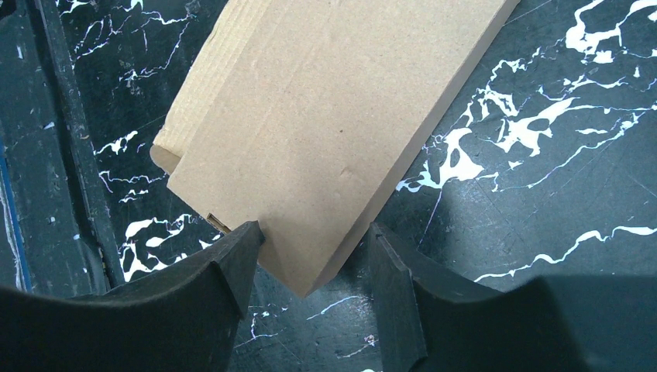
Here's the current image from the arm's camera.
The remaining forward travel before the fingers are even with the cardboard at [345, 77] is 4.6 centimeters.
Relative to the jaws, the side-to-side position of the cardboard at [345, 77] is 1.6 centimeters to the right.
